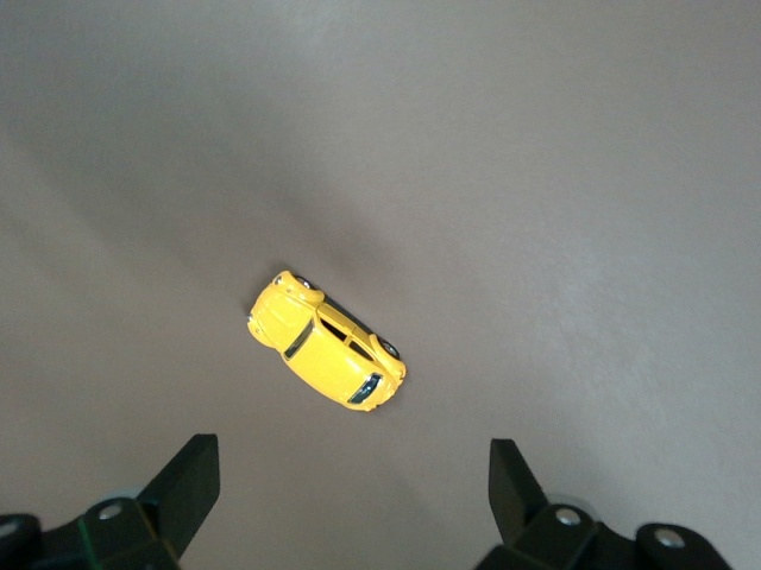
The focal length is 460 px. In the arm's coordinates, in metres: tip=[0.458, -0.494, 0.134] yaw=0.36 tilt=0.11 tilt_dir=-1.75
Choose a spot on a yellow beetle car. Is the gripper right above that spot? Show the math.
Yellow beetle car: pixel (337, 355)
Where the gripper would land: (378, 356)
Offset right in the picture ≈ -0.023 m
Offset up in the picture ≈ 0.004 m
Picture right, in the arm's axes = (cos(yaw), sin(yaw)) = (cos(0.36), sin(0.36)) = (0.936, 0.352)
Picture up, in the arm's axes = (-sin(yaw), cos(yaw)) = (-0.352, 0.936)
Move = offset right * picture right + offset up * picture up = -0.023 * (0.936, 0.352) + 0.004 * (-0.352, 0.936) = (-0.023, -0.004) m
New position = tip + move = (0.458, -0.494) + (-0.023, -0.004) = (0.435, -0.498) m
Length of the move = sqrt((-0.023)^2 + (-0.004)^2) = 0.023 m
Lined up (within 0.02 m)? 0.023 >= 0.02, so no
